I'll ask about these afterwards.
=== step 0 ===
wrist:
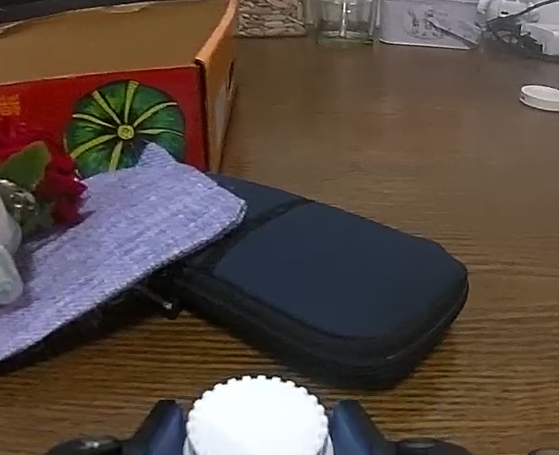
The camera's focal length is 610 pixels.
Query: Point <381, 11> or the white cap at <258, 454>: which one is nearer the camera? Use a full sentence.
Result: Of the white cap at <258, 454> and point <381, 11>, the one nearer the lens is the white cap at <258, 454>.
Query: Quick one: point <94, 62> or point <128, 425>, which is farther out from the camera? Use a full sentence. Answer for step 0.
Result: When point <128, 425> and point <94, 62> are compared by camera distance, the farther is point <94, 62>.
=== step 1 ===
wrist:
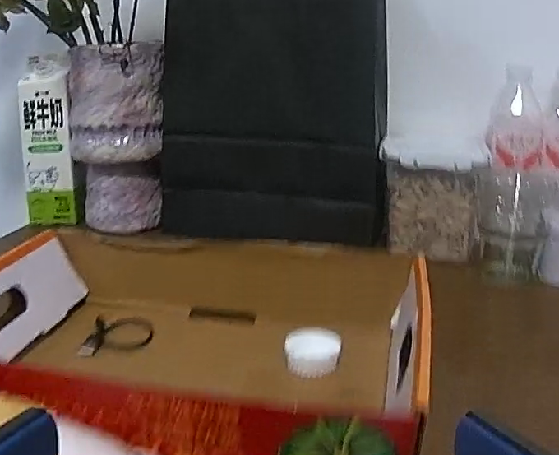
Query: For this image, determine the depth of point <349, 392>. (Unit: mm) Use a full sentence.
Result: Measured from the camera, point <349, 392> is 415 mm away.
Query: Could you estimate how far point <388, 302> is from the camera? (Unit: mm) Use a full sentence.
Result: Looking through the camera, point <388, 302> is about 497 mm away.
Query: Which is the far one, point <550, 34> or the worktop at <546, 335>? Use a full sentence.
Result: Depth comparison of point <550, 34> and the worktop at <546, 335>: the farther is point <550, 34>.
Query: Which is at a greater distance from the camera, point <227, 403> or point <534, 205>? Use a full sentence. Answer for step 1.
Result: Of point <227, 403> and point <534, 205>, the more remote from the camera is point <534, 205>.
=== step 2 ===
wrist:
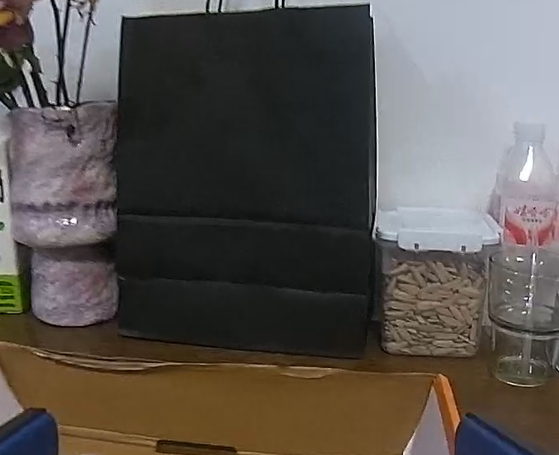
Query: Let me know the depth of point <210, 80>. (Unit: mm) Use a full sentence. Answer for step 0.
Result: The estimated depth of point <210, 80> from the camera is 282 mm.
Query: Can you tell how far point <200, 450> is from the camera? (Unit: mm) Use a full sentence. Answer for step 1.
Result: Seen from the camera, point <200, 450> lies at a depth of 298 mm.
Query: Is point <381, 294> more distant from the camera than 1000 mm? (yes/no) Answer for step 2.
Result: no
